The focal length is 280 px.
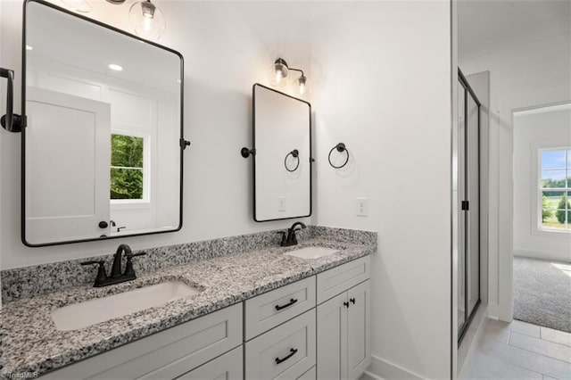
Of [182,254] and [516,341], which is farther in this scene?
[516,341]

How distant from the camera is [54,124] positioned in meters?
1.08

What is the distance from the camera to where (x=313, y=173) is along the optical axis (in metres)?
2.25

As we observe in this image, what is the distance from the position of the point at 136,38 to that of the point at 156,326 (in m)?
1.26

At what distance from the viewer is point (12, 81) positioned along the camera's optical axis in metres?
0.89

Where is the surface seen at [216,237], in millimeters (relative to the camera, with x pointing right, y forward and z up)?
(-406, 1625, -280)

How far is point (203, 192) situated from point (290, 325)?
2.74 ft

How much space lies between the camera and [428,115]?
166 centimetres

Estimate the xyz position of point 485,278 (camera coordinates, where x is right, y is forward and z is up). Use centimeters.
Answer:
(201, 277, -89)

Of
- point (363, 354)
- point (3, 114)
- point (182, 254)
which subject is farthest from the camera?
point (363, 354)

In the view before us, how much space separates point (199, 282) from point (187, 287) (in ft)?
0.32

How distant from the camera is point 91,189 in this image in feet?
3.83

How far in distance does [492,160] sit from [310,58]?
6.73 feet

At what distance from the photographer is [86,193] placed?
1157mm

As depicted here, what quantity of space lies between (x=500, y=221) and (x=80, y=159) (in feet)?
11.0

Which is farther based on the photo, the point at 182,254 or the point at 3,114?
the point at 182,254

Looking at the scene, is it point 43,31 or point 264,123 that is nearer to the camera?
point 43,31

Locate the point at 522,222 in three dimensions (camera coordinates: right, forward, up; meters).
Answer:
(4.41, 5.14, -0.61)

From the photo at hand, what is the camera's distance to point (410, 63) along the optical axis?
1735 mm

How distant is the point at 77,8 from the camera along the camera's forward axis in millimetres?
1146

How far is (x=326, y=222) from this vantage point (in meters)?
2.16

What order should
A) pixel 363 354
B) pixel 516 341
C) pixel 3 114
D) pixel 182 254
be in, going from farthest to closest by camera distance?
1. pixel 516 341
2. pixel 363 354
3. pixel 182 254
4. pixel 3 114

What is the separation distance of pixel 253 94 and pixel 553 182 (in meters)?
5.95
